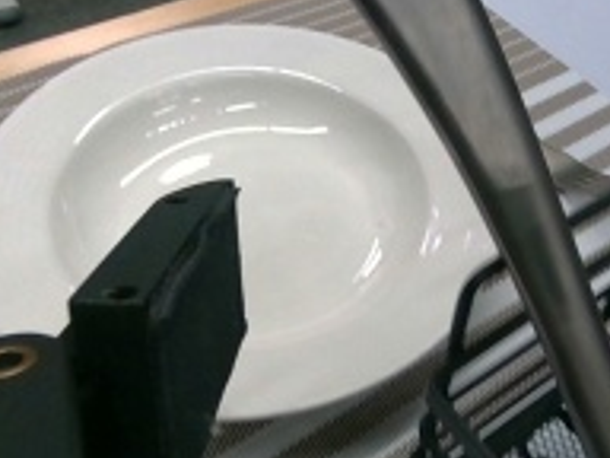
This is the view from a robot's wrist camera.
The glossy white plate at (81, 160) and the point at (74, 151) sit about 5 millimeters from each other.
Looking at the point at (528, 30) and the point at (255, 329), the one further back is the point at (528, 30).
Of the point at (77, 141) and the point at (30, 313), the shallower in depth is the point at (30, 313).
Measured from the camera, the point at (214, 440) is 249 millimeters away.
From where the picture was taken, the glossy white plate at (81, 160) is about 307 millimeters away.
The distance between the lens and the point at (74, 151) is 307 millimeters.
